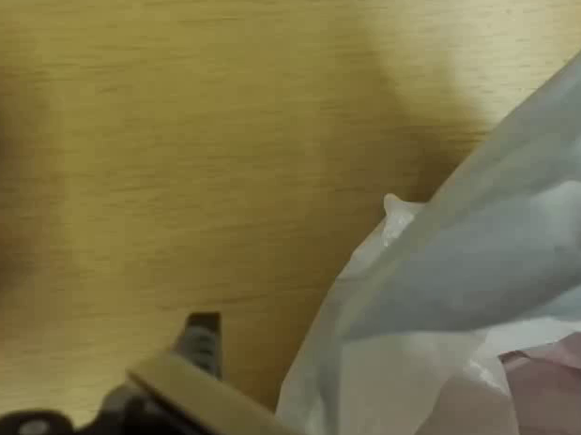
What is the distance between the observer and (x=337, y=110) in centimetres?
28.5

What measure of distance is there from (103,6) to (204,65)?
4.2 cm

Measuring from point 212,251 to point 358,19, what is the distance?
0.373ft

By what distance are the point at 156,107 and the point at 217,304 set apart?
93 millimetres

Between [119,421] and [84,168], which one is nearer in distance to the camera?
[119,421]

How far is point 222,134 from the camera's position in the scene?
28.1cm

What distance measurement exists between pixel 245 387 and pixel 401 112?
5.85 inches

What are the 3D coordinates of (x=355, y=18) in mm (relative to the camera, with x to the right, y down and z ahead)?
(25, -78, 273)

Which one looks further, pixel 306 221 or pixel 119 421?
pixel 306 221

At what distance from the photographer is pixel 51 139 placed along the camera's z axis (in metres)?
0.270

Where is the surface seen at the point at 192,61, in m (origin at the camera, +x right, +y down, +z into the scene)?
(-0.038, -0.060, 0.268)

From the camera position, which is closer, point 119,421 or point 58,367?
point 119,421

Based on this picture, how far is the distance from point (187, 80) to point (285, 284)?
10.1cm

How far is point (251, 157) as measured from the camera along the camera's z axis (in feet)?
0.940

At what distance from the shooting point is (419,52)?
28.2cm

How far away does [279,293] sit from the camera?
313mm

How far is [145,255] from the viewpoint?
0.295 meters

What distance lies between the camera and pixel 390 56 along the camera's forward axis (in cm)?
28.1

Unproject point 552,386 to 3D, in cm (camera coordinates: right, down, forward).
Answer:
(12.9, 8.4, 34.0)

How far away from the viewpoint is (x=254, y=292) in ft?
1.018
